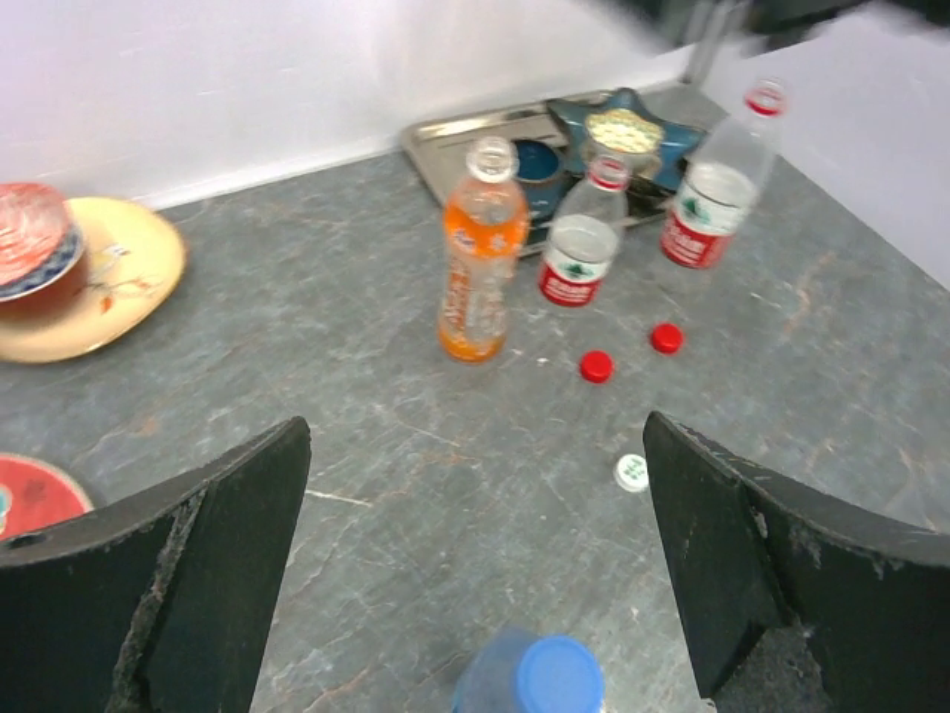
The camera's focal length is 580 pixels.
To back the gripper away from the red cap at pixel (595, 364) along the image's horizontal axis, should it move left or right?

Left.

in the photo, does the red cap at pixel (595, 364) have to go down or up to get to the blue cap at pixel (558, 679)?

Down.

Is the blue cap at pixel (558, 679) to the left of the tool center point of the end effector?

No.

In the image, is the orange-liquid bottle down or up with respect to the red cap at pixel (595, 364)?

Up.

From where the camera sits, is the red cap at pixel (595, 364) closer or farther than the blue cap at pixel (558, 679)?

Farther.

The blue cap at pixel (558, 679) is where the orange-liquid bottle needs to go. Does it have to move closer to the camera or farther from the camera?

Closer.

